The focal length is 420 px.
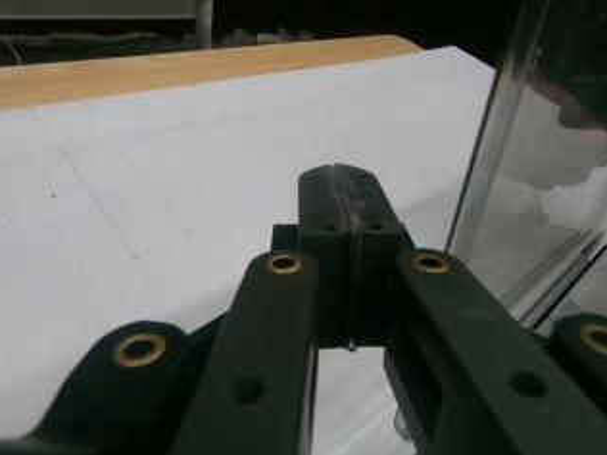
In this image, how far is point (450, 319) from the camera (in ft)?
0.206

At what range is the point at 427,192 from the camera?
30.4 cm

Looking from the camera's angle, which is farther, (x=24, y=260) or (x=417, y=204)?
(x=417, y=204)

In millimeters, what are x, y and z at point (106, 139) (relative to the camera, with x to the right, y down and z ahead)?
(-127, -57, 269)

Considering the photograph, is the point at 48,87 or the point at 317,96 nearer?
the point at 48,87

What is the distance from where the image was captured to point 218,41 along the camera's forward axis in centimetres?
159.6

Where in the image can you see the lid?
[567,150]

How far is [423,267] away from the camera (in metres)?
0.077

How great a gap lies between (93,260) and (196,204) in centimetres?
6.5

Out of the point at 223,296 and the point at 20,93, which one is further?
the point at 20,93

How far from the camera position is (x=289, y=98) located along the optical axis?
36.3cm

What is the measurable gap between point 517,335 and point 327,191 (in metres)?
0.057

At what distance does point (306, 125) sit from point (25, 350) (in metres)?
0.244

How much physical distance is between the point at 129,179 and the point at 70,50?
4.721ft

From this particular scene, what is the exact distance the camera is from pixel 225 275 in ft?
0.693

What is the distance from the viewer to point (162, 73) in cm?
37.5

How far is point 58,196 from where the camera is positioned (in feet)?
0.738

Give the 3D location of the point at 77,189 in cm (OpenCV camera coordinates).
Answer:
(-12.5, -2.1, 23.2)
